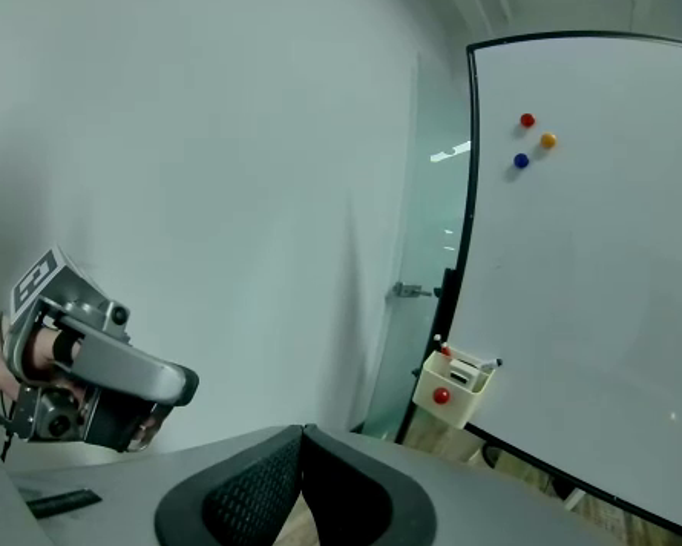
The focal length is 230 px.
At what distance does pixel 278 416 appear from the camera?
31.78 inches

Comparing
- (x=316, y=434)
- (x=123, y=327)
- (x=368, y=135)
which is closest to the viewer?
(x=316, y=434)

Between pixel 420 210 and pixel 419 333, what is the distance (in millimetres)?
687

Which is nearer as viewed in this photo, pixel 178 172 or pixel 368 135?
pixel 178 172

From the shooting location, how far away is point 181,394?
3.80 inches

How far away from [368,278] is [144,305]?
0.89m

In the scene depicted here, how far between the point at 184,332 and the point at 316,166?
0.67 metres

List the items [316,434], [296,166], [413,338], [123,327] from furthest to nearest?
1. [413,338]
2. [296,166]
3. [123,327]
4. [316,434]

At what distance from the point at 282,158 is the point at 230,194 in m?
0.21

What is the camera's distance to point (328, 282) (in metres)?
0.90

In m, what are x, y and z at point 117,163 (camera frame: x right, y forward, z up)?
(-0.480, 0.361, 0.269)

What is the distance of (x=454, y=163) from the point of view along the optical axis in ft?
4.77

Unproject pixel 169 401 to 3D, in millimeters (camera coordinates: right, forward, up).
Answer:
(-92, 92, -67)

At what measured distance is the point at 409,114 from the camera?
116.0 centimetres

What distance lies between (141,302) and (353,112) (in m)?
0.98

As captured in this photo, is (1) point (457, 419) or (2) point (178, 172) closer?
(1) point (457, 419)

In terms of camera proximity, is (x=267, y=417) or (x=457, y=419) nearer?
(x=457, y=419)

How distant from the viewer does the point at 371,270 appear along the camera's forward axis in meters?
1.09

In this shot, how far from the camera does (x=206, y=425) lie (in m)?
0.58

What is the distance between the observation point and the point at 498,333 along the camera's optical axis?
412 millimetres

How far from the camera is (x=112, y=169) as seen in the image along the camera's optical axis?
35.6cm

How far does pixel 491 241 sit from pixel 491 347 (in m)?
0.21

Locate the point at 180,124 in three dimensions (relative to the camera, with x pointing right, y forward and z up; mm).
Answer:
(-375, 450, 381)
